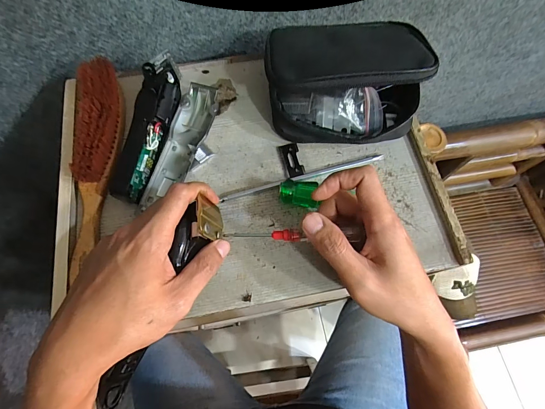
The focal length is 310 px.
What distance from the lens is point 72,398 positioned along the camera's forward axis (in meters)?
0.203

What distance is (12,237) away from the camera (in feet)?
1.791

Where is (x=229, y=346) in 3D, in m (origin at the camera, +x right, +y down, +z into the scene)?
(-0.154, 0.505, 1.100)

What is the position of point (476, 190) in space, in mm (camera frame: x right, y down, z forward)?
(648, -43, 982)

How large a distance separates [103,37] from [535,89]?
81.3cm

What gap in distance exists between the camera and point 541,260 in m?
0.917

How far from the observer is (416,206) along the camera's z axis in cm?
33.1

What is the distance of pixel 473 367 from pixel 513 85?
1.072m

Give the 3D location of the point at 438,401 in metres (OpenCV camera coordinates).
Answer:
(0.155, 0.183, 0.288)

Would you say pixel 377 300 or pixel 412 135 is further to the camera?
pixel 412 135

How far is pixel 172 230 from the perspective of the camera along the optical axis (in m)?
0.248

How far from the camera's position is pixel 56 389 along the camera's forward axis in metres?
0.199

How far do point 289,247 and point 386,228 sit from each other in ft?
0.354

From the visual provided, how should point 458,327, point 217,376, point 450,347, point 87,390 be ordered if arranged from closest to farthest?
point 87,390, point 450,347, point 217,376, point 458,327

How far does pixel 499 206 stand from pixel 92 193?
110.9 centimetres

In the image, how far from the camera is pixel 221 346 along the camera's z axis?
109.5cm

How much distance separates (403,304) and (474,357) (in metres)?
1.278

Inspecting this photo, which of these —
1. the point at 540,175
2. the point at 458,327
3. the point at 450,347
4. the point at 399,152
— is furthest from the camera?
the point at 540,175

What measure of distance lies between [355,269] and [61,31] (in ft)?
1.354

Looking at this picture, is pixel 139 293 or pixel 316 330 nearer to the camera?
pixel 139 293

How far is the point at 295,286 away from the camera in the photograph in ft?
0.994

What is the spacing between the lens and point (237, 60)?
394 mm

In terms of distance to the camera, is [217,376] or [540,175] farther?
[540,175]
